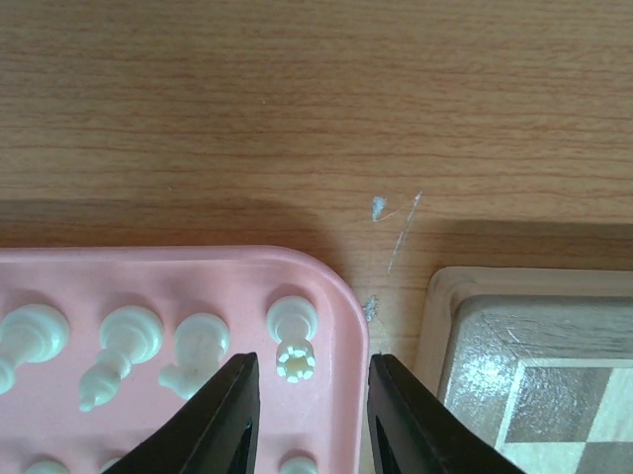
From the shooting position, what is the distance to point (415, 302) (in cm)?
13.9

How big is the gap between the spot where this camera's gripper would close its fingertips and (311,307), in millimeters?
38

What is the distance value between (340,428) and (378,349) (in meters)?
0.03

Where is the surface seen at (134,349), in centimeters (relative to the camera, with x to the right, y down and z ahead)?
(-5.5, 3.4, 11.8)

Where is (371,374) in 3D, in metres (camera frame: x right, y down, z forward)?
(0.014, 0.033, 0.093)

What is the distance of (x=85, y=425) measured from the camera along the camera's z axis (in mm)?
139

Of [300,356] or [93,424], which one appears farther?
[93,424]

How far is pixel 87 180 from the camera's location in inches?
4.56

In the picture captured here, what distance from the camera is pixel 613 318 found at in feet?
0.38

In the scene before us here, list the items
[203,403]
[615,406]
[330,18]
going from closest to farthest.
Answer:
1. [203,403]
2. [330,18]
3. [615,406]

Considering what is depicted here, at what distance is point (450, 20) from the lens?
0.361 ft

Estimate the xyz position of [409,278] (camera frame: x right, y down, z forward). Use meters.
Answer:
(0.034, 0.014, 0.135)

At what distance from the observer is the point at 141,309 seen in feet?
0.41

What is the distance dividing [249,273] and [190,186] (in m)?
0.03

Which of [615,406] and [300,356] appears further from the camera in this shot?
[615,406]

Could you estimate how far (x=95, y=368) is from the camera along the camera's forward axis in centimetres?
10.2

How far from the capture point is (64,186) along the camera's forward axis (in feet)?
0.38

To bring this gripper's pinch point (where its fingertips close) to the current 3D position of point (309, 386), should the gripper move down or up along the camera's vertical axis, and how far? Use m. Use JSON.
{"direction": "down", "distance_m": 0.020}

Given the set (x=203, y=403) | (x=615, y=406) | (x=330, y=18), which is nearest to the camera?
(x=203, y=403)

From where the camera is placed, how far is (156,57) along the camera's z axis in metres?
0.11

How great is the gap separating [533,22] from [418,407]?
11.4 cm

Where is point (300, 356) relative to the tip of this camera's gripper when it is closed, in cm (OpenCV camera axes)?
(-0.4, -0.1, 1.3)

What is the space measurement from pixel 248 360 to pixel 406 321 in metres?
0.07

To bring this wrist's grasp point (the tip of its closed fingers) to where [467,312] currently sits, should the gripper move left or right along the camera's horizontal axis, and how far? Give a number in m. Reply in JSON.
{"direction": "right", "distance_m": 0.045}

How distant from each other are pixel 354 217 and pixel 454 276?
3.9cm

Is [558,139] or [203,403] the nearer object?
[203,403]

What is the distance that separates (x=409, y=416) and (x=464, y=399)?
0.07 meters
